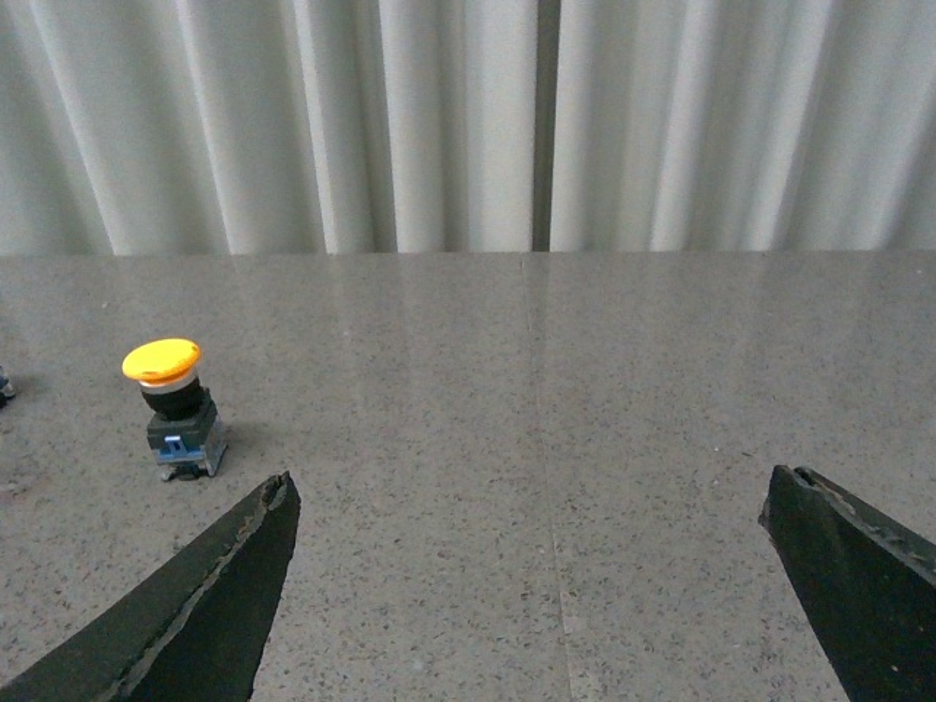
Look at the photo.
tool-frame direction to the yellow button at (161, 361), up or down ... down
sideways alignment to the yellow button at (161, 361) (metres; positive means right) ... -0.172
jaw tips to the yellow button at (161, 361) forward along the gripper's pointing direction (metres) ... 0.190
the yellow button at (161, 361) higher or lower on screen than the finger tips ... higher
